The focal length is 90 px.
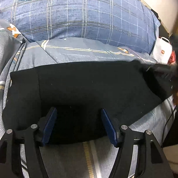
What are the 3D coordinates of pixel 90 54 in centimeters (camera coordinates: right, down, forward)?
(0.7, -10.2, 25.6)

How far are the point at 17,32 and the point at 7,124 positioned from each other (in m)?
0.350

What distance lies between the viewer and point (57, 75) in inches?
5.41

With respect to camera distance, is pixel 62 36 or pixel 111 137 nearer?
pixel 111 137

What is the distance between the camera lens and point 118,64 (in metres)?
0.201

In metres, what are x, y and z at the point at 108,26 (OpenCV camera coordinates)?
(0.115, -0.328, 0.383)

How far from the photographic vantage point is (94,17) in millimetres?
327

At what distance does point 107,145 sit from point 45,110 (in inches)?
4.12

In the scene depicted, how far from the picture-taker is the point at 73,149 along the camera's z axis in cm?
10.1

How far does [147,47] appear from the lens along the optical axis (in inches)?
23.21

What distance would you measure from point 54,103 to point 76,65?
0.272ft

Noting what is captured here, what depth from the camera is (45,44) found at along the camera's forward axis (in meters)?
0.251

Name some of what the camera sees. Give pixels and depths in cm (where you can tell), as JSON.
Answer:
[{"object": "bedsheet", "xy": [79, 51], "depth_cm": 25.7}, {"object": "pillow", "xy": [79, 16], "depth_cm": 30.2}, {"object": "glossy white bag", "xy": [162, 51]}, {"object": "pants", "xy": [94, 86], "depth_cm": 14.8}]

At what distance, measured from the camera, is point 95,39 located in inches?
16.34

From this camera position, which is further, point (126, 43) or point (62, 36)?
point (126, 43)

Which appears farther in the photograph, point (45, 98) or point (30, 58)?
point (30, 58)

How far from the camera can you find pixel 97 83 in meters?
0.154

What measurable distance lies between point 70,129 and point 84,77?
8.8 centimetres
